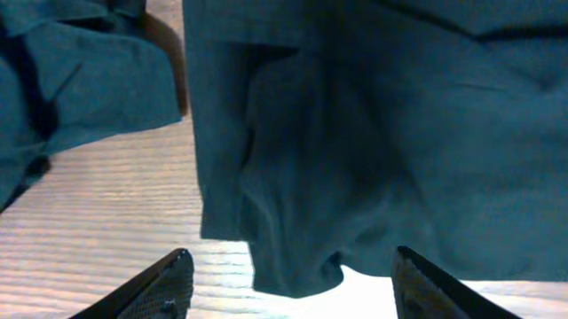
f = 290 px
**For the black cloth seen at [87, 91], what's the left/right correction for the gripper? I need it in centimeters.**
10.6 centimeters to the left

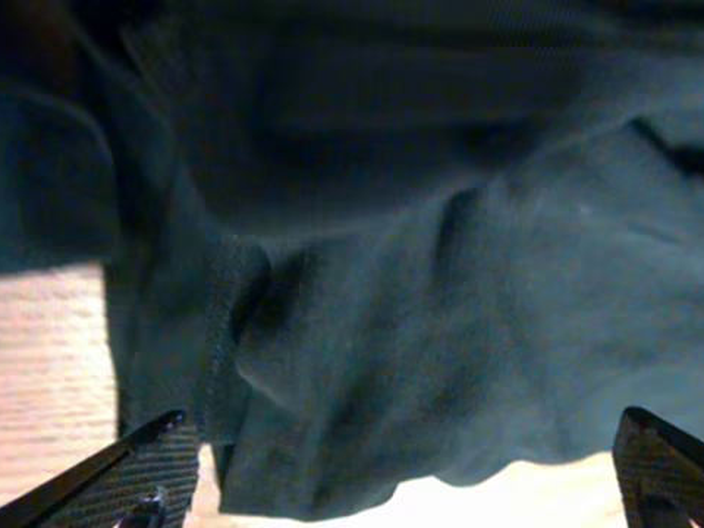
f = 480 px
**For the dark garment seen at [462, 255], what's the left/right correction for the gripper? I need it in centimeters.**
1.9 centimeters to the right

